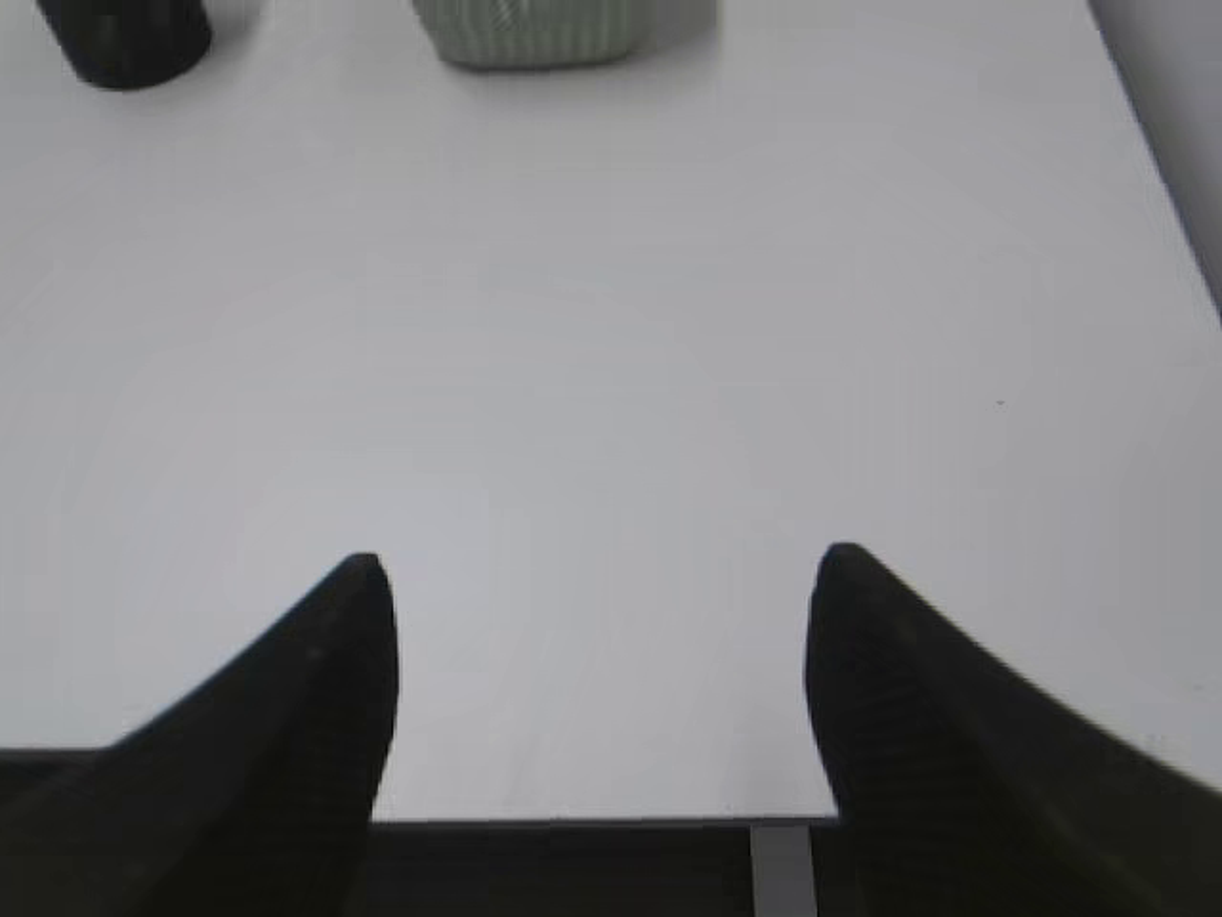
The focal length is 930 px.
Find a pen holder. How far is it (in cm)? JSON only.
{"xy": [478, 33], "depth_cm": 48.5}
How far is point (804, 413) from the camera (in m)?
0.390
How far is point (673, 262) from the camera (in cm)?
43.6
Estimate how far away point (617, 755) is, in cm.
31.9
